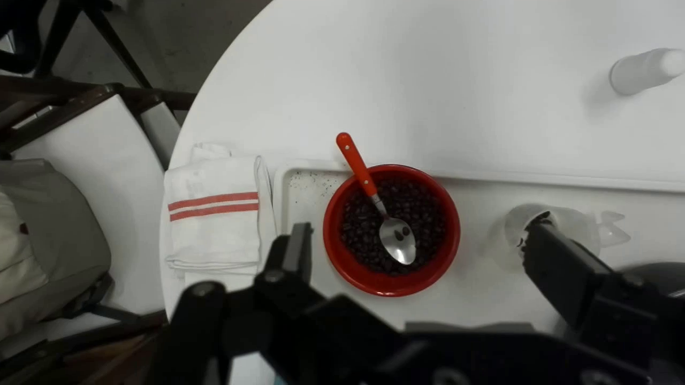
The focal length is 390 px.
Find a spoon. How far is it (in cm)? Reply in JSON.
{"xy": [398, 241], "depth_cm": 50.0}
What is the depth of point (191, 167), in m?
0.529
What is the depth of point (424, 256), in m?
0.494
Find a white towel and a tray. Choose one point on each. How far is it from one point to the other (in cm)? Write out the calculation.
White towel: pixel (212, 190), depth ≈ 51.4 cm
Tray: pixel (484, 294), depth ≈ 52.4 cm
Offset across the image ≈ 38.5 cm
Depth offset = 52.4 − 51.4 = 1.0 cm
Distance = √(offset across the image² + depth offset²) = √(38.5² + 1.0²) = 38.5 cm
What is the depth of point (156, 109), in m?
0.896
